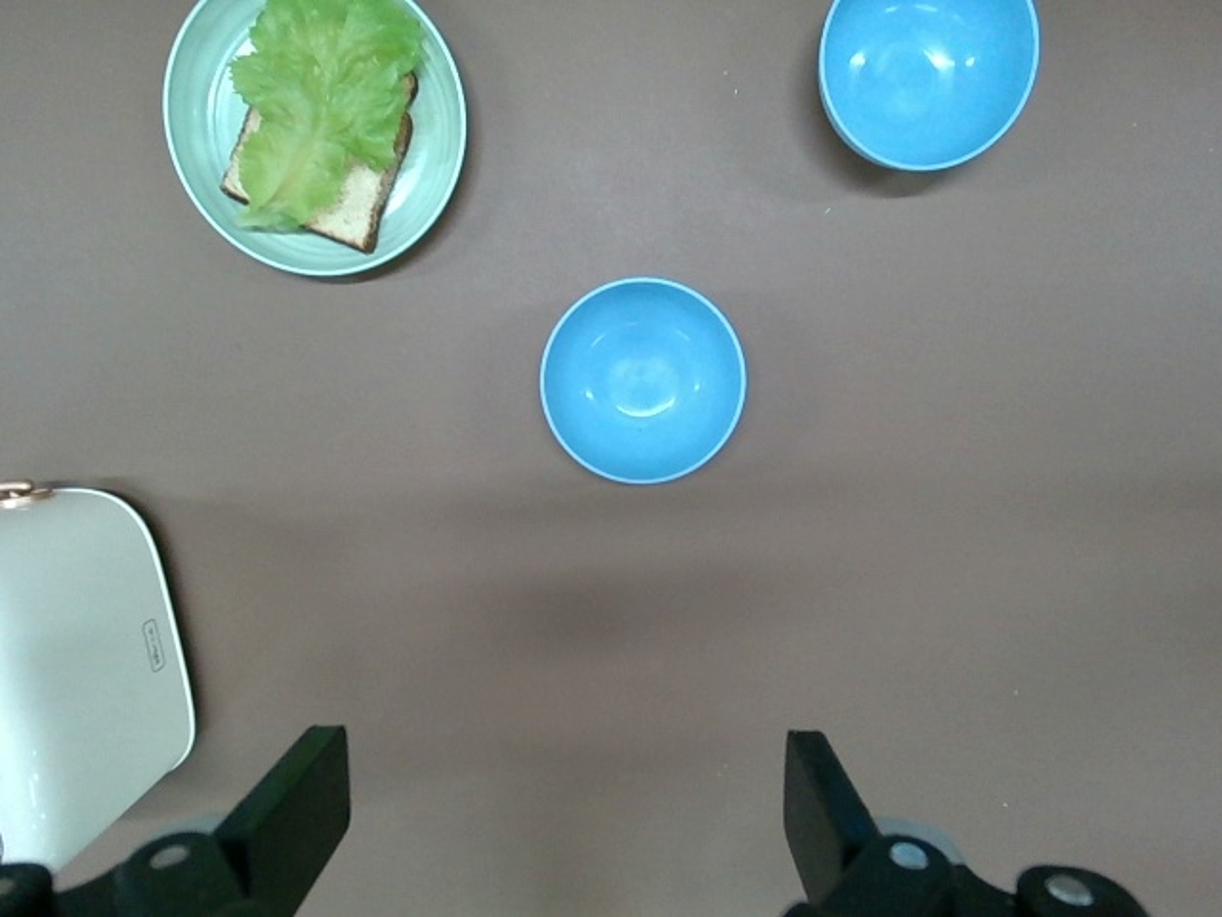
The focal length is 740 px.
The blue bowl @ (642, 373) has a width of 13.7 cm.
